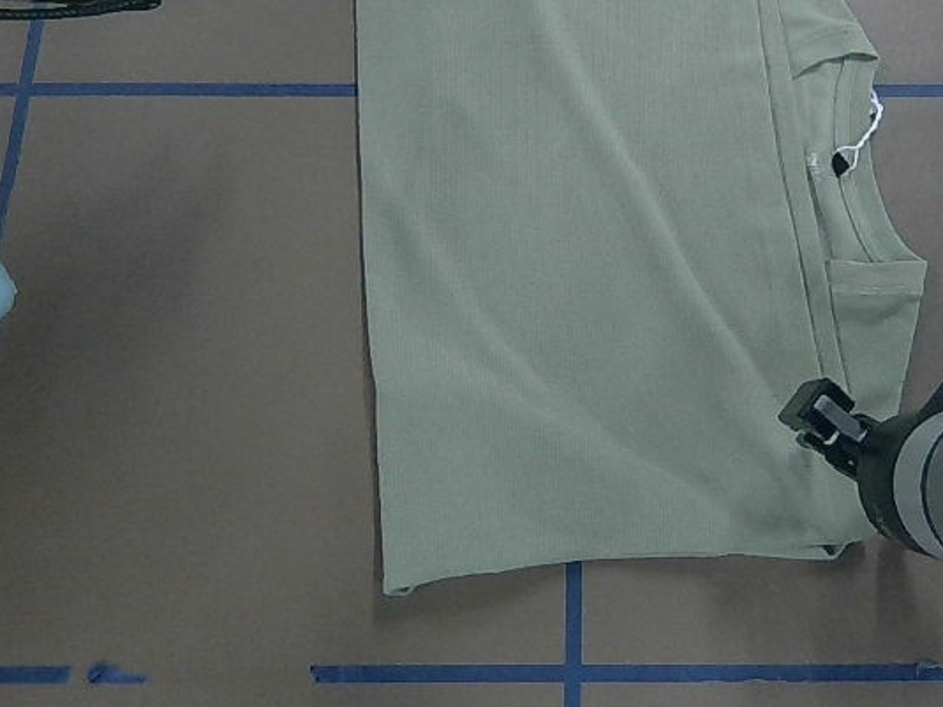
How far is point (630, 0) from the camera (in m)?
0.917
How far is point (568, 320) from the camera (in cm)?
82.6
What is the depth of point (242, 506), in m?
0.793
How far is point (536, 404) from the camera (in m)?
0.789
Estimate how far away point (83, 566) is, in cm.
77.3
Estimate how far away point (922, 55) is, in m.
0.907
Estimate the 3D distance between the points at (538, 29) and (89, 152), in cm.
33.2
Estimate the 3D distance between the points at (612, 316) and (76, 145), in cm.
40.4
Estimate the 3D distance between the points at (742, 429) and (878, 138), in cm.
24.2
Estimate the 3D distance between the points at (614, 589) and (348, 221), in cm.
31.0
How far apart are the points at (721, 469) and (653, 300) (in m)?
0.122
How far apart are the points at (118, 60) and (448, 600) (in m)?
0.458
